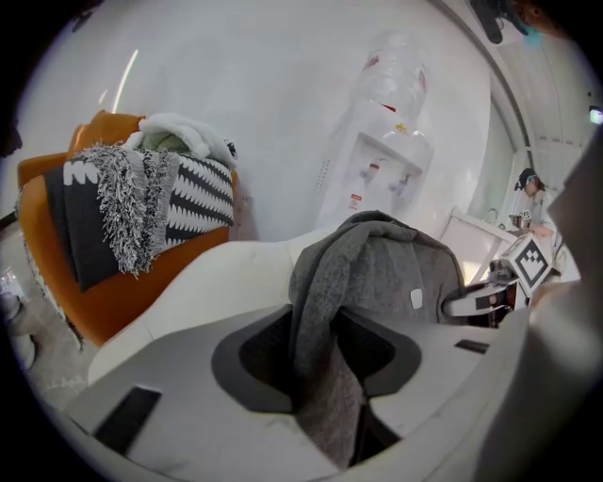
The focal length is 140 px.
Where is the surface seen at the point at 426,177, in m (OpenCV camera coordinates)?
(0.371, -0.190, 0.346)

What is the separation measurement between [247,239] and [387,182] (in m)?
0.63

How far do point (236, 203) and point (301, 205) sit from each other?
29.9 centimetres

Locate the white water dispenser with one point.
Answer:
[377,155]

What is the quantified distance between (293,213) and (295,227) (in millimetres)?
69

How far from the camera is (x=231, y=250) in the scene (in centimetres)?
19.2

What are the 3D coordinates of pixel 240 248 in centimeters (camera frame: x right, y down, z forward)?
(-10.1, 1.5, 20.2)

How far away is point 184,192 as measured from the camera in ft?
0.73

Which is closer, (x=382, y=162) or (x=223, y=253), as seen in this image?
(x=223, y=253)

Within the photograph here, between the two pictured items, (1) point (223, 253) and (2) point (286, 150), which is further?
(2) point (286, 150)

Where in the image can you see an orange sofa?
[113,292]

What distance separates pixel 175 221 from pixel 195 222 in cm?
6.6

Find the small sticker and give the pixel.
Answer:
[356,200]

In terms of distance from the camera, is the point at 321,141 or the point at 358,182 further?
the point at 321,141

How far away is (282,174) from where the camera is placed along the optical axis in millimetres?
575

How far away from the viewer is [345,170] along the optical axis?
1.067ft

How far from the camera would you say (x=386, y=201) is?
38.7 cm

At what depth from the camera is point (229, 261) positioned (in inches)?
7.14

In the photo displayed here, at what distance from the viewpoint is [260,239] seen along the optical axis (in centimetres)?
67.5

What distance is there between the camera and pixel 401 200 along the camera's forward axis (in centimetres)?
38.6

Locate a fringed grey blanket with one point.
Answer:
(122,203)
